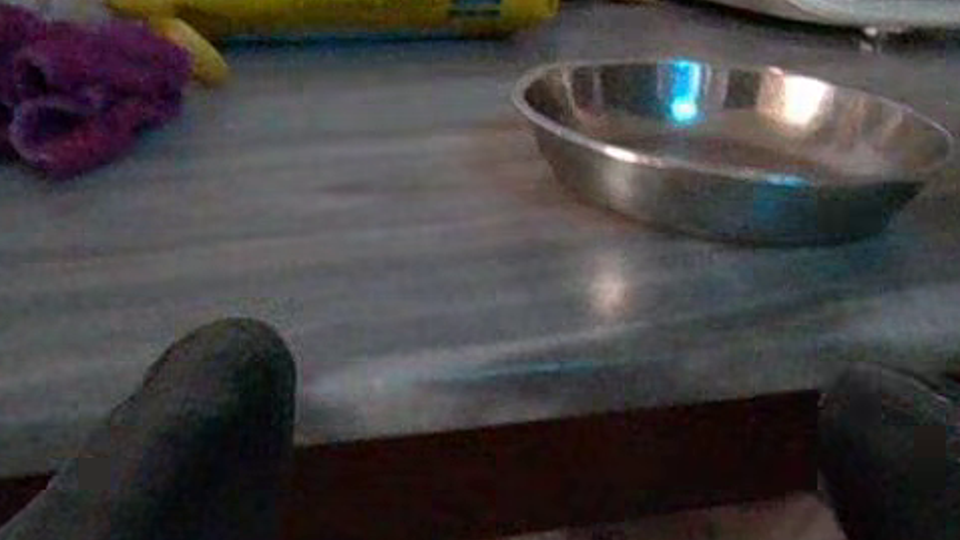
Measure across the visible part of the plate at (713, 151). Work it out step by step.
Real span: about 12.5 cm
Opposite edges: (533, 133), (931, 173)
Span in the image = sqrt((931 - 533)^2 + (173 - 133)^2) = 400 px
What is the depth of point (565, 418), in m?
0.21
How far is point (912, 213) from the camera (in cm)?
29.5
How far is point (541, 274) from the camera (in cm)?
23.8
